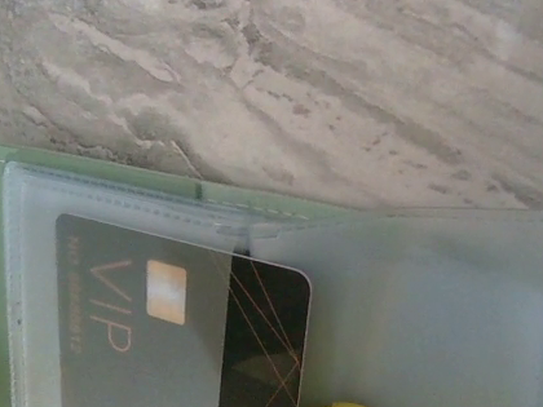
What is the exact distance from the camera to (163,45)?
10.2 cm

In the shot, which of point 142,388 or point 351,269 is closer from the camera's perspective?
point 351,269

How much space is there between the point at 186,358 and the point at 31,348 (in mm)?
44

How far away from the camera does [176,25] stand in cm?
10.0

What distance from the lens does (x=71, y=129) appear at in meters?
0.115

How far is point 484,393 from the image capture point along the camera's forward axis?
0.079m

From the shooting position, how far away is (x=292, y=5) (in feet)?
0.294

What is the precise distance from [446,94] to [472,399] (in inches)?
2.00

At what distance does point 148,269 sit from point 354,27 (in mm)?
61

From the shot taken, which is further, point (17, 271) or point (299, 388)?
point (17, 271)

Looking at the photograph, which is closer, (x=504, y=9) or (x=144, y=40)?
(x=504, y=9)

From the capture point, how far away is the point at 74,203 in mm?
111

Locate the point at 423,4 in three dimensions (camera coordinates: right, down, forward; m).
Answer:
(0.024, -0.032, 0.080)

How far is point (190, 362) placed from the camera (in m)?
0.103

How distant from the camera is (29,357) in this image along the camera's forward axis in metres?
0.124

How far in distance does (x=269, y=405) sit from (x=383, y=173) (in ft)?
0.162

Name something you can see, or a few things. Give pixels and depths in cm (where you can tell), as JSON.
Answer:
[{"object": "card", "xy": [170, 331], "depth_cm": 10.4}, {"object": "clear sleeve", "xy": [428, 318]}]

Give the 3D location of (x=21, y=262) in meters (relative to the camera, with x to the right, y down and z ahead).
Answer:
(-0.057, 0.014, 0.121)
